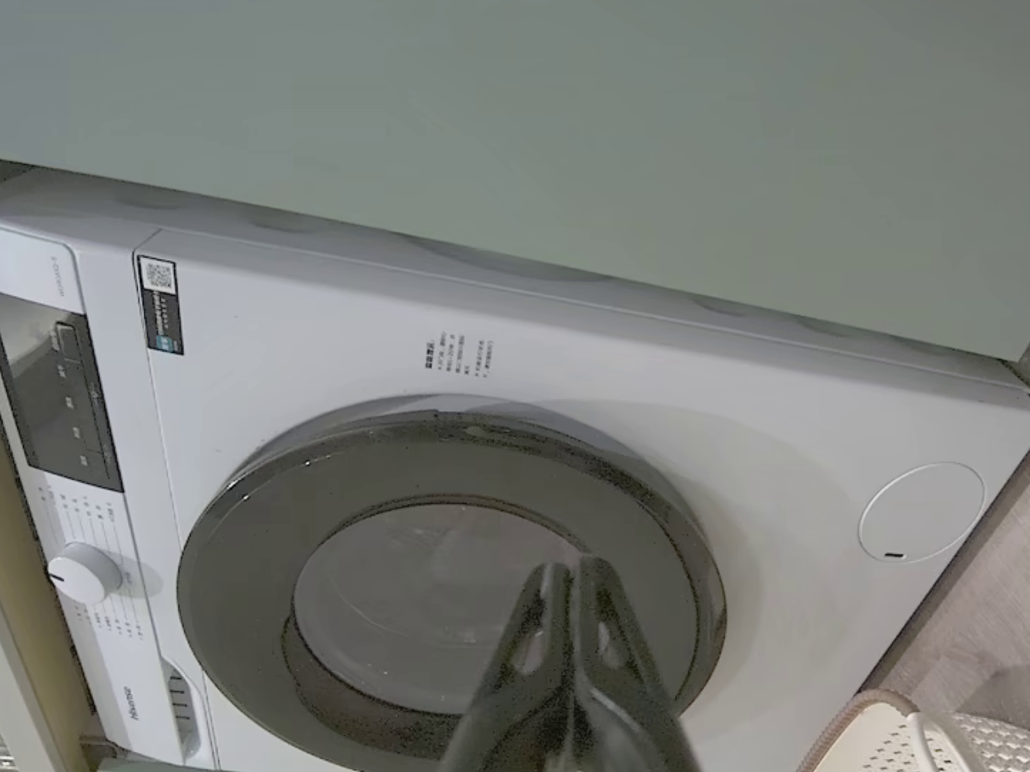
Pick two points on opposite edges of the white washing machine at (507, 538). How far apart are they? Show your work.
Real size: about 82.3 cm
Edges: (12, 448), (912, 612)
Size in the image = sqrt((912 - 12)^2 + (612 - 448)^2) = 915 px
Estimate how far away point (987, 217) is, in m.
0.47
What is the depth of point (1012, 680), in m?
0.60
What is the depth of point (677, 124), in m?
0.42
